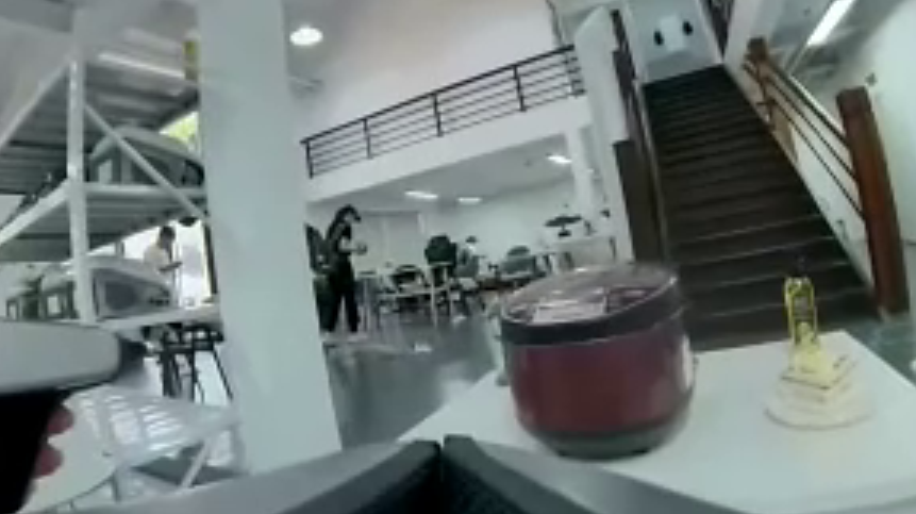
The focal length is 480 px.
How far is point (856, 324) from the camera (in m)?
2.197
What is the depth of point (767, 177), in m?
3.620
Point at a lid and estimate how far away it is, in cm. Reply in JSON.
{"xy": [601, 301], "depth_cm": 56.8}
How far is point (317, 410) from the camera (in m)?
1.562
